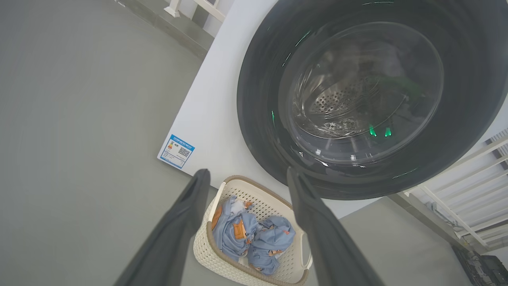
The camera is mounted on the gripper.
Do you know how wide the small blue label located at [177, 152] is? I'd estimate 0.065 metres.
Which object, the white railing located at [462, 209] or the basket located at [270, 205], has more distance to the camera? The white railing sits farther back.
